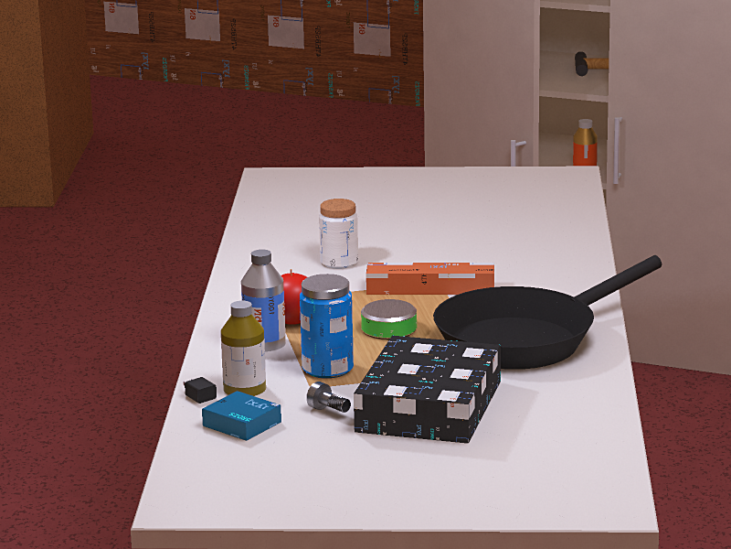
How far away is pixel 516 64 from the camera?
4512mm

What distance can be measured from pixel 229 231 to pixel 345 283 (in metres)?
0.66

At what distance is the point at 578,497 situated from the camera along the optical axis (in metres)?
2.79

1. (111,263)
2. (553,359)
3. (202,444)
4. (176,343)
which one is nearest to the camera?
(202,444)

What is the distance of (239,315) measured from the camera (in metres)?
3.08

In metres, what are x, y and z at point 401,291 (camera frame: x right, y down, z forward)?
(0.057, 0.027, 3.456)

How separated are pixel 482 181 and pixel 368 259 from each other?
1.441 feet

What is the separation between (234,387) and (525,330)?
0.48m

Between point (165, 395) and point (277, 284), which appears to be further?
point (165, 395)

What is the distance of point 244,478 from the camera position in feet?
9.40

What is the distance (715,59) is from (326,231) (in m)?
1.35

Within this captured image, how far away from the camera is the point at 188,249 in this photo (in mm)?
5617

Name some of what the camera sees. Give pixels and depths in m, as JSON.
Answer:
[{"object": "charger", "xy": [200, 390], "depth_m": 3.081}, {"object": "bolt", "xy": [325, 398], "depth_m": 3.038}]

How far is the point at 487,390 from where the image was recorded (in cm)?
304.5

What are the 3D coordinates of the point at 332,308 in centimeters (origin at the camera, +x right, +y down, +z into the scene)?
(-4.8, 4.9, 311.6)

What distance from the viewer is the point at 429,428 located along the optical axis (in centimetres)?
295.5

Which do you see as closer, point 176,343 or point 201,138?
point 176,343

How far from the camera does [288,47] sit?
685.2 centimetres
